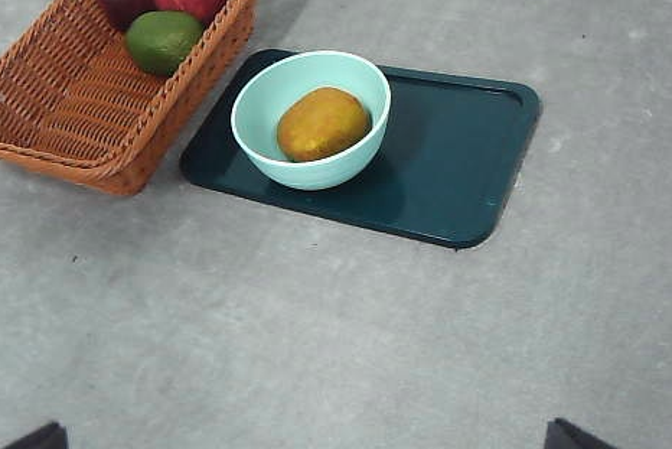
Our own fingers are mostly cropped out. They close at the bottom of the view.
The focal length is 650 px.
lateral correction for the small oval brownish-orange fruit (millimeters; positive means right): 13
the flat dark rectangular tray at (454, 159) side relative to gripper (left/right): right
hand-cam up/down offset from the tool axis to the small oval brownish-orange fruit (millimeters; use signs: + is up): 9
